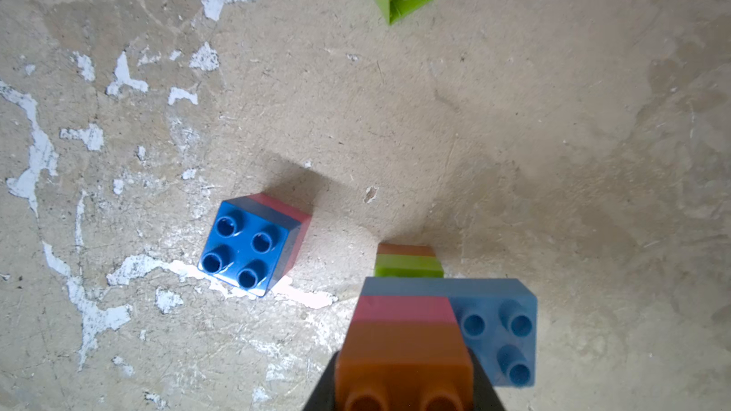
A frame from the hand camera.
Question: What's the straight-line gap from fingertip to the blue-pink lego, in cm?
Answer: 8.2

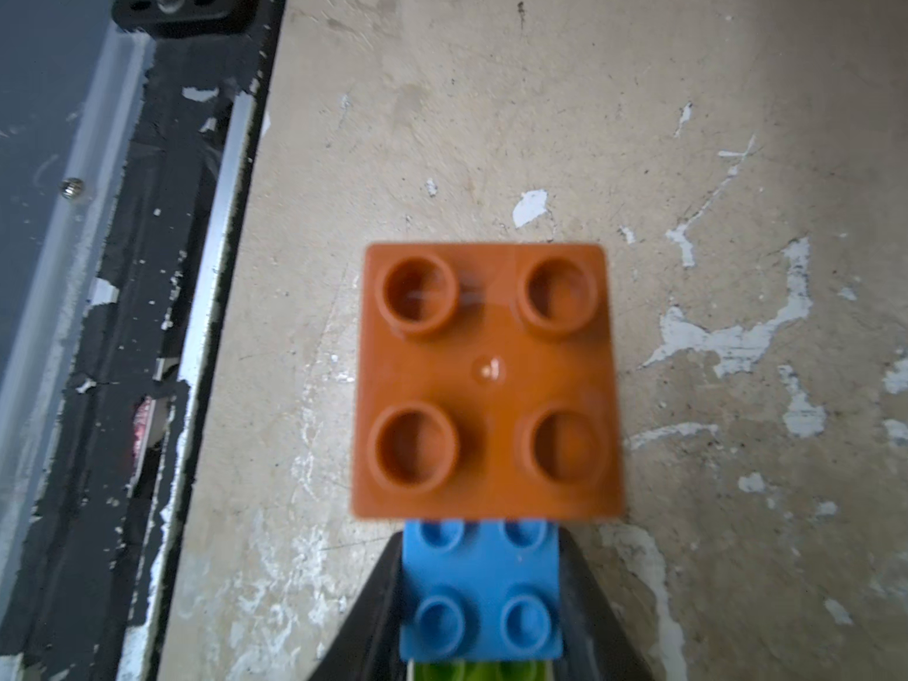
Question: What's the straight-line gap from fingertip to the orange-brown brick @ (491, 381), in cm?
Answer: 5.3

